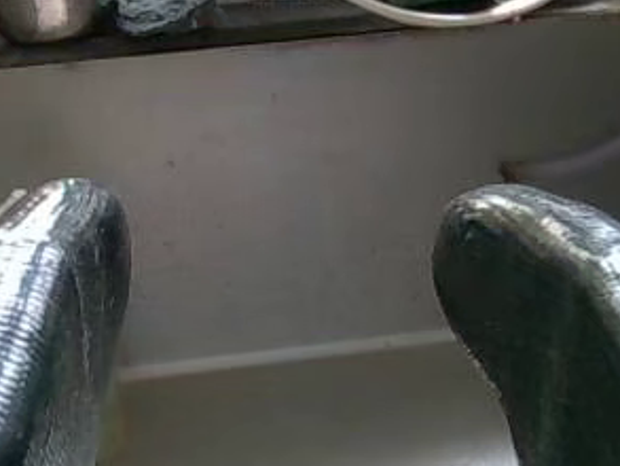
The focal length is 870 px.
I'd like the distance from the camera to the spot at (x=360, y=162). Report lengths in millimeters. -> 536 mm or so.
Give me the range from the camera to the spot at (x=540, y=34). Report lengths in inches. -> The spot at (x=540, y=34) sits about 20.6 in away.
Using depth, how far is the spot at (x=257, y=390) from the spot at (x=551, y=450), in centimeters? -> roughly 49.0 cm
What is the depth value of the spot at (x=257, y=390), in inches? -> I'd say 22.1 in.
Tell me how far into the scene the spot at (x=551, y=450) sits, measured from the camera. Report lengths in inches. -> 3.2 in from the camera.
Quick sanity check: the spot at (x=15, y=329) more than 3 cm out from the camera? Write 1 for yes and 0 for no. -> 1
